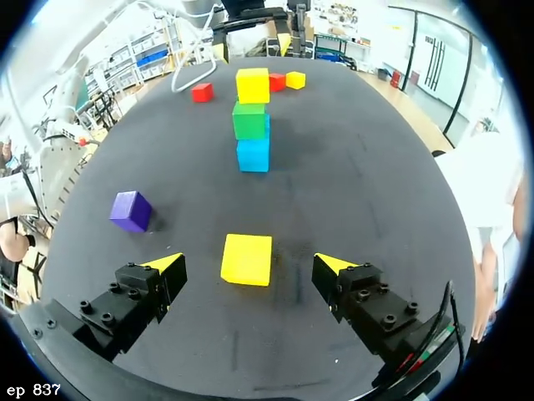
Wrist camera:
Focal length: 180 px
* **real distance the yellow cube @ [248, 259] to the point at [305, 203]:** 79 mm.
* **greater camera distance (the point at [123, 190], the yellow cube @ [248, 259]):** The point at [123, 190].
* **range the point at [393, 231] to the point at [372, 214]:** 30 mm.
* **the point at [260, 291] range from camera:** 117 mm.
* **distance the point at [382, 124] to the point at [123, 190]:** 417 mm.
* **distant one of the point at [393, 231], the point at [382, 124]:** The point at [382, 124].
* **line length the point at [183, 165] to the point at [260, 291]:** 160 mm.
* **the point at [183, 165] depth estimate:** 197 mm.
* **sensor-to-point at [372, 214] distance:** 146 mm.
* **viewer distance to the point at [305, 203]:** 158 mm.
